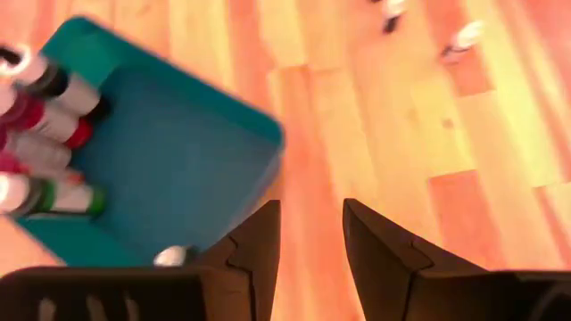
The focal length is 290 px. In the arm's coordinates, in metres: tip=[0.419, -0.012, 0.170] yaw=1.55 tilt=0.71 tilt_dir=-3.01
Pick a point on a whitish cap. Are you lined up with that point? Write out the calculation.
Whitish cap: at (14, 183)
Spot straight below the gripper: (321, 245)
Offset right in the picture ~ -0.223 m
Offset up in the picture ~ 0.038 m
Picture right, in the arm's axes = (cos(yaw), sin(yaw)) = (cos(1.55), sin(1.55)) = (0.021, 1.000)
Picture up, in the arm's axes = (-sin(yaw), cos(yaw)) = (-1.000, 0.021)
Move = offset right * picture right + offset up * picture up = -0.223 * (0.021, 1.000) + 0.038 * (-1.000, 0.021) = (-0.043, -0.222) m
New position = tip + move = (0.419, -0.012) + (-0.043, -0.222) = (0.376, -0.234) m
Length of the move = sqrt((-0.043)**2 + (-0.222)**2) = 0.226 m
Lined up (within 0.02 m)? 0.226 >= 0.02, so no
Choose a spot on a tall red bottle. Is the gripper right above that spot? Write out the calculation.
Tall red bottle: at (27, 115)
Spot straight below the gripper: (321, 245)
Offset right in the picture ~ -0.250 m
Offset up in the picture ~ 0.105 m
Picture right, in the arm's axes = (cos(yaw), sin(yaw)) = (cos(1.55), sin(1.55)) = (0.021, 1.000)
Picture up, in the arm's axes = (-sin(yaw), cos(yaw)) = (-1.000, 0.021)
Move = offset right * picture right + offset up * picture up = -0.250 * (0.021, 1.000) + 0.105 * (-1.000, 0.021) = (-0.110, -0.248) m
New position = tip + move = (0.419, -0.012) + (-0.110, -0.248) = (0.309, -0.260) m
Length of the move = sqrt((-0.110)**2 + (-0.248)**2) = 0.271 m
Lined up (within 0.02 m)? 0.271 >= 0.02, so no
